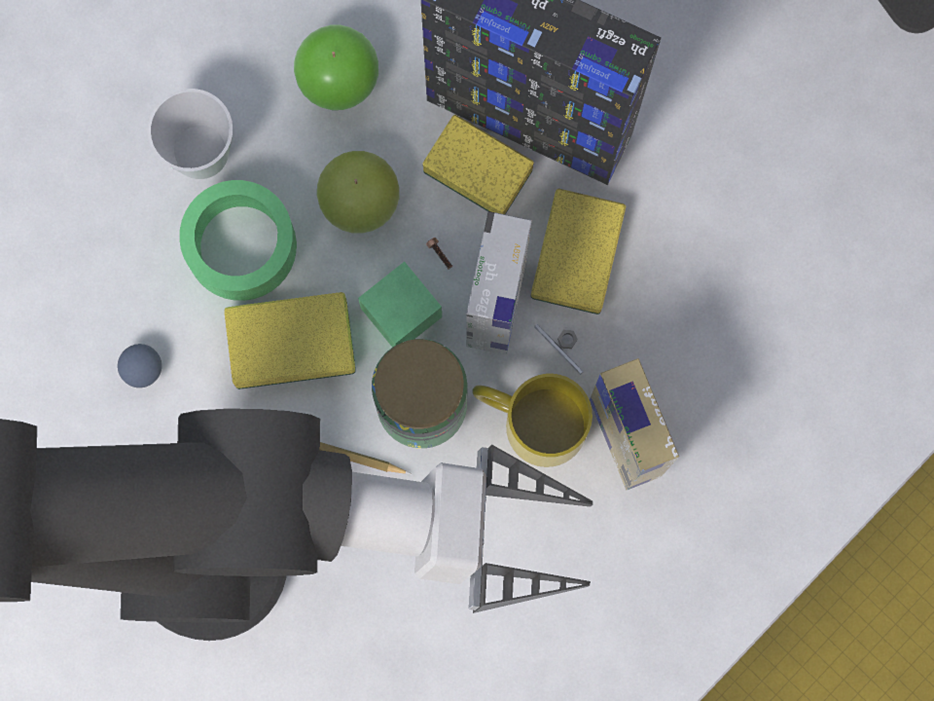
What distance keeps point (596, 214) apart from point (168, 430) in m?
0.44

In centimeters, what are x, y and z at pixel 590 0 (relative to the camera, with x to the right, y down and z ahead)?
(11.7, -33.3, 202.9)

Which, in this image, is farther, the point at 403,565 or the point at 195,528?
the point at 403,565

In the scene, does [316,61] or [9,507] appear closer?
[9,507]

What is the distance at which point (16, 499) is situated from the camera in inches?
54.71

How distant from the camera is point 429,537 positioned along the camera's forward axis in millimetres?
1601

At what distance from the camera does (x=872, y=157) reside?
2.00 meters

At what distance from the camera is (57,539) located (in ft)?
4.69

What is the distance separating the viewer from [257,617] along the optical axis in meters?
1.90

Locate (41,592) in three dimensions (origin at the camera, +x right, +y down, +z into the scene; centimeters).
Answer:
(-38.7, 22.0, 193.7)

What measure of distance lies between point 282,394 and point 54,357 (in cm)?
21.4

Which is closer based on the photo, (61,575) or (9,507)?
(9,507)

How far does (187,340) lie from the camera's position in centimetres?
197.5

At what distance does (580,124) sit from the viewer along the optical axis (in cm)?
184.7

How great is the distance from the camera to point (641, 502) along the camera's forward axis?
1951mm

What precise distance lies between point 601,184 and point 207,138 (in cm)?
37.3

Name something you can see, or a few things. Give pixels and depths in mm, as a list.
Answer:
- cube [400,306]: 1926 mm
- box [497,282]: 1809 mm

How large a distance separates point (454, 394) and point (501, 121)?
0.926 ft
